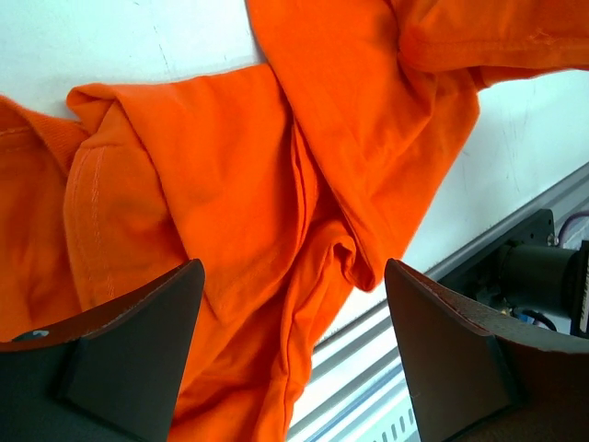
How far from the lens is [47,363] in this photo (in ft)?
0.194

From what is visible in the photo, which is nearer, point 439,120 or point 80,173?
point 80,173

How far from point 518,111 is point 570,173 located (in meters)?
0.140

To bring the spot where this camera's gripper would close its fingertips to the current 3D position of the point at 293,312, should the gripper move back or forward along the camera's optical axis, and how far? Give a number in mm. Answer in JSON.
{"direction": "forward", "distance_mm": 58}

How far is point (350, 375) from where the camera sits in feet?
0.894

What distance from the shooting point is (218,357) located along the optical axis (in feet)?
0.675

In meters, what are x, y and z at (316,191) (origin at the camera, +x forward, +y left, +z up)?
(0.209, -0.011, 0.020)

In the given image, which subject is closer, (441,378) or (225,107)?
(441,378)

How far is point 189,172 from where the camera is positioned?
0.513 ft

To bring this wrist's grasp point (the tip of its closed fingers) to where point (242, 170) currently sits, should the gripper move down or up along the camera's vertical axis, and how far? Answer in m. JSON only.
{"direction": "up", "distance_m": 0.045}

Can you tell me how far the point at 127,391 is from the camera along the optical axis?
8.6 centimetres

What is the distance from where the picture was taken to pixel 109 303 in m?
0.098

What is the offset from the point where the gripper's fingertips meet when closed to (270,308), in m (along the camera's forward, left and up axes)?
(0.065, 0.014, -0.032)

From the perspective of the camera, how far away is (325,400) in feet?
0.857

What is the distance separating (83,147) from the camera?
140 mm

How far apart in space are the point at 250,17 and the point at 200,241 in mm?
134

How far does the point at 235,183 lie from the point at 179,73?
70mm

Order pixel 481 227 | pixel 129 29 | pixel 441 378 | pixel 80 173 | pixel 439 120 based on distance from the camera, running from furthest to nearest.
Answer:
pixel 481 227 → pixel 439 120 → pixel 129 29 → pixel 80 173 → pixel 441 378

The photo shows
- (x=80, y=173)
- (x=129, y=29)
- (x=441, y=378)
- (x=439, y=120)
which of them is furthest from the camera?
(x=439, y=120)

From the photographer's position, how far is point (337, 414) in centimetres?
26.8

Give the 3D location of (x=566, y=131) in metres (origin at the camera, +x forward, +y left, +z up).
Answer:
(0.443, -0.335, 0.118)

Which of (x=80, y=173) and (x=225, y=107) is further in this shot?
(x=225, y=107)

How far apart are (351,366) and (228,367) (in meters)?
0.105

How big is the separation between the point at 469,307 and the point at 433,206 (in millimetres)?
237

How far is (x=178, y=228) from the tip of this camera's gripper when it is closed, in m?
0.053

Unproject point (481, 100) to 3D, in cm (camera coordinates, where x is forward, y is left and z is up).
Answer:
(34.3, -17.8, 12.0)

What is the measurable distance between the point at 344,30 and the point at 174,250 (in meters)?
0.169
